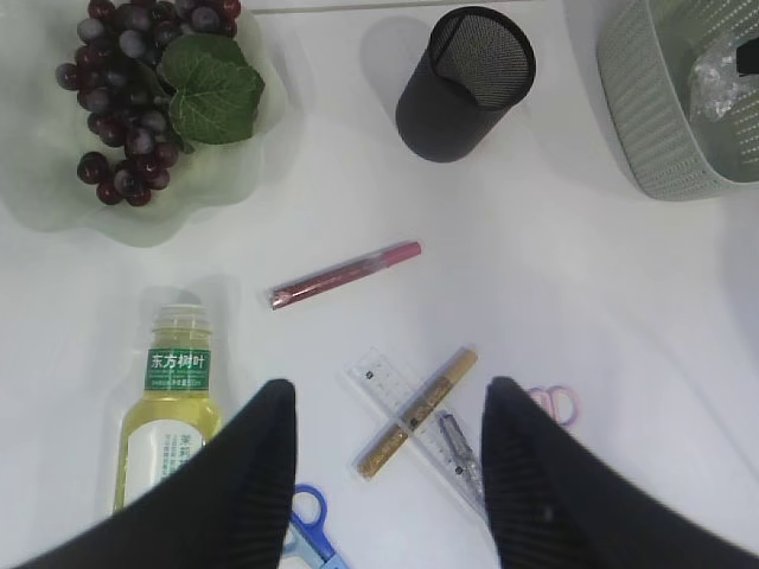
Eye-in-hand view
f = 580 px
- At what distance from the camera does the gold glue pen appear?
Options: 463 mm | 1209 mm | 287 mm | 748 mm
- 463 mm
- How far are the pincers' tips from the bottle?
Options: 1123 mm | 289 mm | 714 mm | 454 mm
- 289 mm
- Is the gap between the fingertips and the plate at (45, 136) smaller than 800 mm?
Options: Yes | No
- Yes
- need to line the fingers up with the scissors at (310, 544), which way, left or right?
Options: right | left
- left
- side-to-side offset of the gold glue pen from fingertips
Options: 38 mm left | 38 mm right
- 38 mm right
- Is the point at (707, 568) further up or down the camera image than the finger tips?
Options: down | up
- down
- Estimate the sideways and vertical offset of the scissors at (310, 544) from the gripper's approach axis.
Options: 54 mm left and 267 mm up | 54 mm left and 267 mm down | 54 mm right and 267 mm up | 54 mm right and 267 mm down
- 54 mm left and 267 mm down
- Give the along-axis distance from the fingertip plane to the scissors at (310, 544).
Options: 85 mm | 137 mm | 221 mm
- 221 mm
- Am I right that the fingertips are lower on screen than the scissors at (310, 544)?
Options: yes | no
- no
